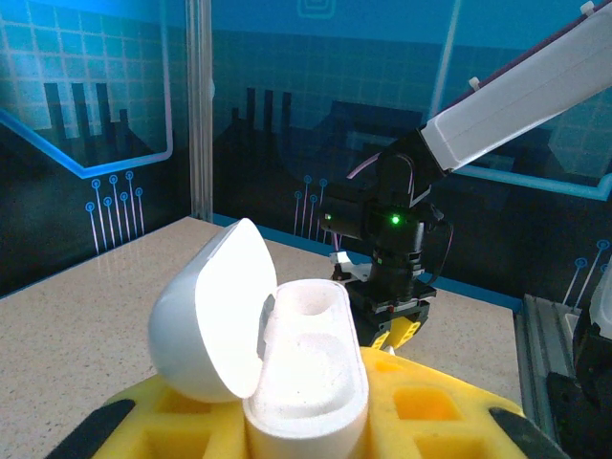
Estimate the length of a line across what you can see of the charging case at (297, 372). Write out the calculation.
True size ≈ 3.7 cm
Edge pixels: (182, 272), (362, 428)
Size in pixels = sqrt((362 - 182)^2 + (428 - 272)^2) = 238 px
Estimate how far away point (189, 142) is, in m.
0.855
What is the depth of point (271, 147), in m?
0.808
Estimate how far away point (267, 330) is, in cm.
8.1
